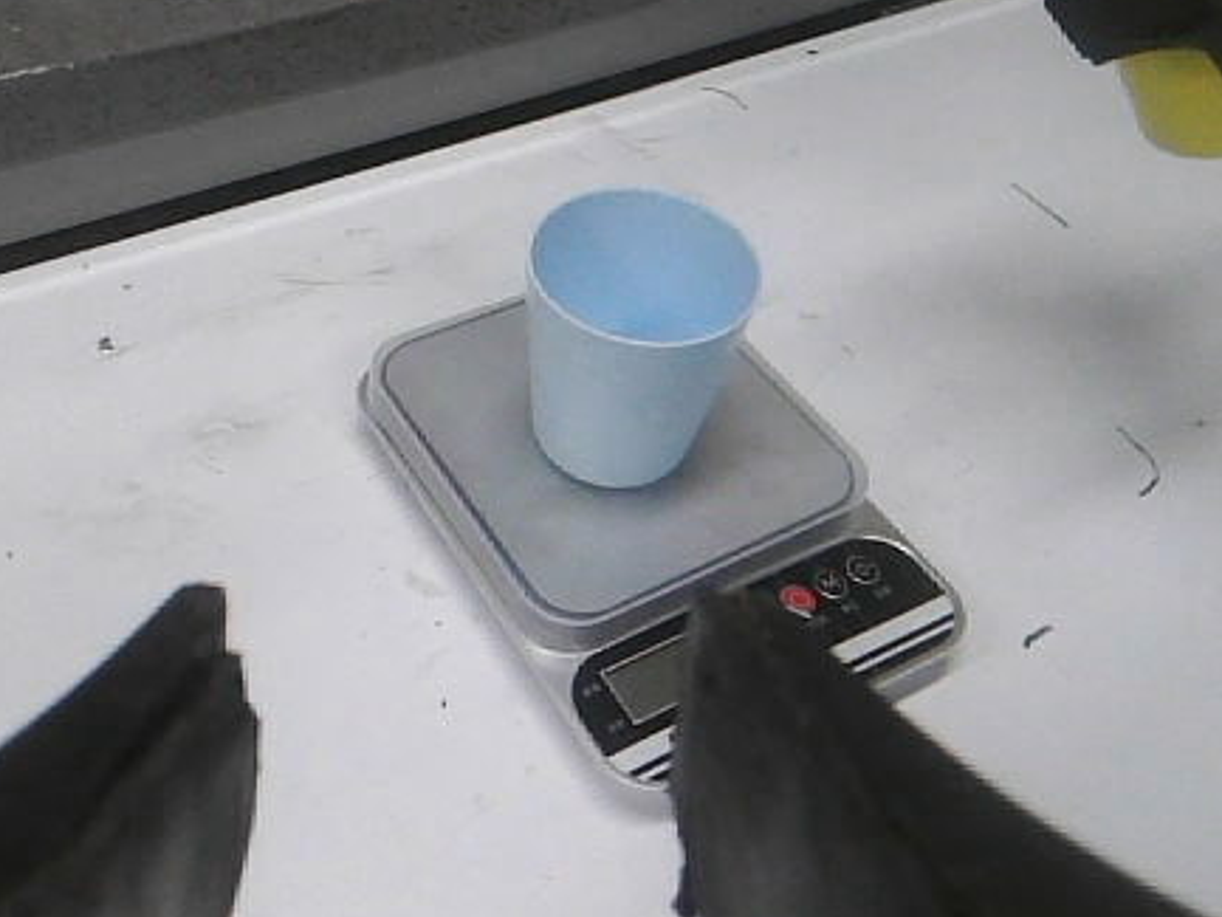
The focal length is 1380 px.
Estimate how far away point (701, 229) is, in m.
0.457
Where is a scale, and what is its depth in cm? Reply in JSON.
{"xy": [588, 574], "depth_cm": 45.2}
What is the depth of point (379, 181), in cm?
65.1
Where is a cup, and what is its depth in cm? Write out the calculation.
Location: (644, 283)
Opposite edges: (576, 475), (669, 194)
Size in pixels = √((669 − 576)² + (475 − 194)²) = 296 px
Real size ≈ 10.0 cm
Depth = focal length × real size / size in pixels = 1380 × 10.0 / 296 = 46.6 cm
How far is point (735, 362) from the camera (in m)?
0.527
